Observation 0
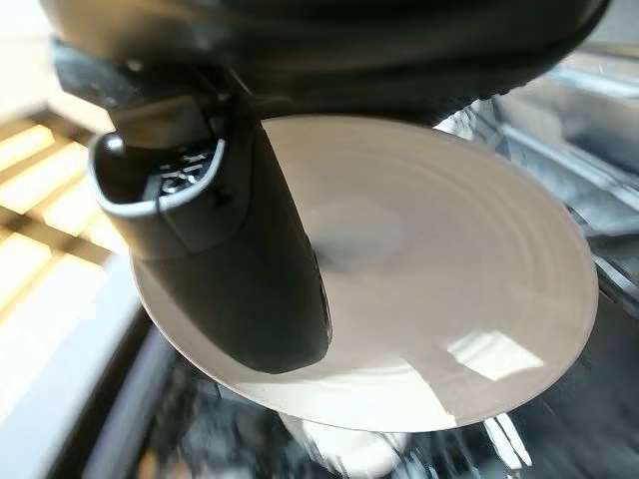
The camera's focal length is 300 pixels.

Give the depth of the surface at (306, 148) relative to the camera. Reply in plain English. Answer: Its depth is about 8.0 centimetres.
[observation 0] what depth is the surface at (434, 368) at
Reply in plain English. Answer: I'd say 15.0 centimetres.
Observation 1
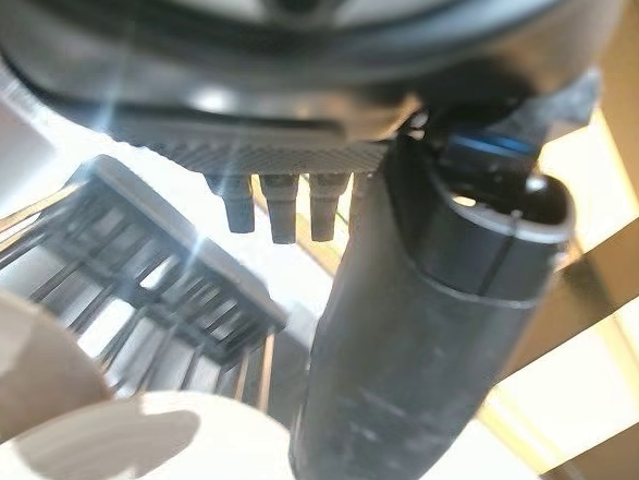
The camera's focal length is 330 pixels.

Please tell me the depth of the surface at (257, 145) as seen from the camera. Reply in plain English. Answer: Around 6.6 centimetres.
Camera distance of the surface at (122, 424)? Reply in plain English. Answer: The surface at (122, 424) sits about 17.2 centimetres away.
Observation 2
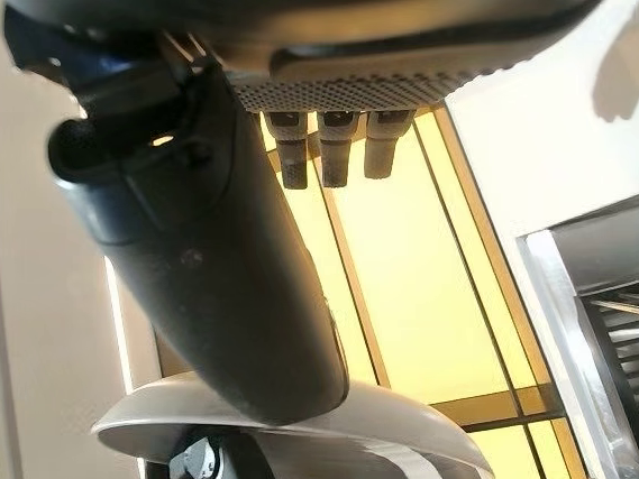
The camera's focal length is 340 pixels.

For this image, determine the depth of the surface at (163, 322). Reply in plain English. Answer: Approximately 6.8 centimetres.
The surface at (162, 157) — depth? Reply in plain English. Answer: About 4.9 centimetres.
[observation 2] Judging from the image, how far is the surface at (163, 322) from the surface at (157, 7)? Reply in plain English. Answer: Roughly 5.4 centimetres.
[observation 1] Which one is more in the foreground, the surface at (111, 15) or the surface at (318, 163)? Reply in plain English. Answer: Should be the surface at (111, 15).
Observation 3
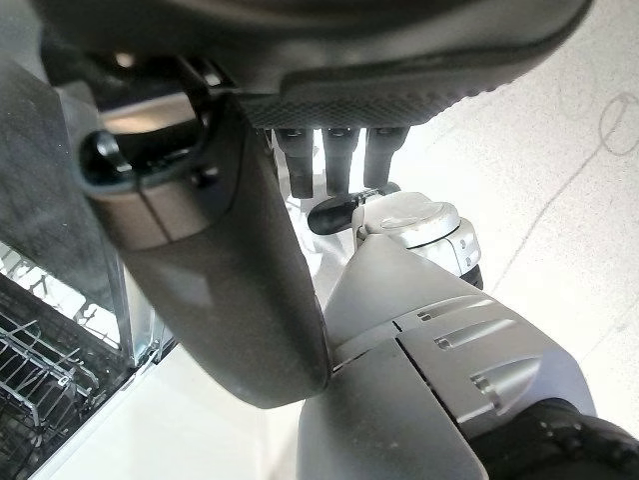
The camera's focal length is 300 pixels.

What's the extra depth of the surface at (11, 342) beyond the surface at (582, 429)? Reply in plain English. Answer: It's 39.0 centimetres farther away.
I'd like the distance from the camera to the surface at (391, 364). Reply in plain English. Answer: Maybe 8.6 centimetres.
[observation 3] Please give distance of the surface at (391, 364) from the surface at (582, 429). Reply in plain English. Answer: I'd say 4.3 centimetres.
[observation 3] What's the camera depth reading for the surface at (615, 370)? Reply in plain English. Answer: The camera is 71.6 centimetres from the surface at (615, 370).
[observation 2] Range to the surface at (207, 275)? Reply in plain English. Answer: Close to 6.0 centimetres.
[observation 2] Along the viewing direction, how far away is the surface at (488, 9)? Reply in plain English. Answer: It's 4.6 centimetres away.
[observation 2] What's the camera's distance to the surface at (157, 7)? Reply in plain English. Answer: 4.1 centimetres or so.
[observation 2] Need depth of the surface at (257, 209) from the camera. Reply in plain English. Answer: Maybe 5.9 centimetres.
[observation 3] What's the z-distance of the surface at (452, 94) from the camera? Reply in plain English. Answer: I'd say 6.4 centimetres.
